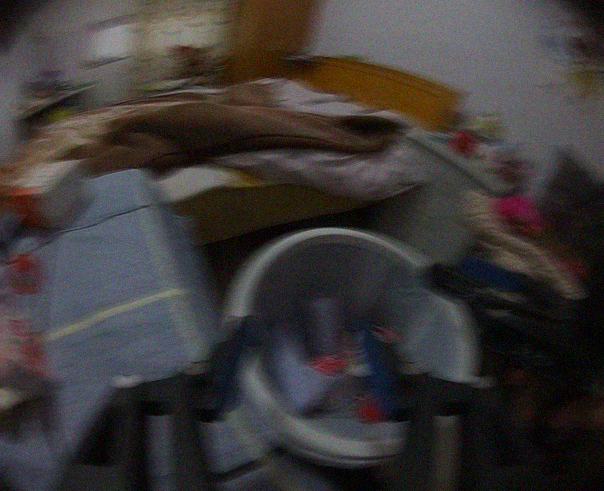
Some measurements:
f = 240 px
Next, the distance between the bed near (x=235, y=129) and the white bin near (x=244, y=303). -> roughly 51.4 cm
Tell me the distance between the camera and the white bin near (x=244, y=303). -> roughly 18.8 cm
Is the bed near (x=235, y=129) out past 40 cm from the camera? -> yes
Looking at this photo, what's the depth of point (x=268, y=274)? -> roughly 23.8 cm
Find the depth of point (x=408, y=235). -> roughly 83.8 cm
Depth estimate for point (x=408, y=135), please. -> roughly 71.1 cm
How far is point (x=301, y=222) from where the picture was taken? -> roughly 109.0 cm
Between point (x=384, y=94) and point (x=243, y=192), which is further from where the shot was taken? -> point (x=384, y=94)
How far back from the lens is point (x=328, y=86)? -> roughly 140.8 cm
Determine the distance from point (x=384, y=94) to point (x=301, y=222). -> roughly 85.7 cm
